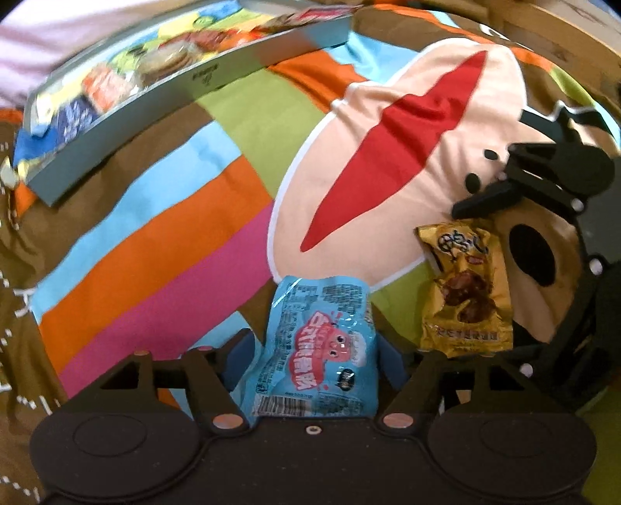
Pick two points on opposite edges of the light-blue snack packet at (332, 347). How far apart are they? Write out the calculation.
Real size: about 5.8 cm
Endpoints: (262, 350), (376, 346)
Size in pixels = sqrt((376 - 262)^2 + (350 - 346)^2) = 114 px
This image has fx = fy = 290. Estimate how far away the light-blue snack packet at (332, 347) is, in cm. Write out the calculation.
Depth = focal length * real size / size in pixels = 290 * 5.8 / 114 = 14.8 cm
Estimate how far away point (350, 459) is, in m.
0.048
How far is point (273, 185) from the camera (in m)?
0.196
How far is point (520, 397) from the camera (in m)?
0.058
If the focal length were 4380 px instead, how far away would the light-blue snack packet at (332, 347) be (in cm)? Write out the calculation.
Depth = focal length * real size / size in pixels = 4380 * 5.8 / 114 = 222.8 cm
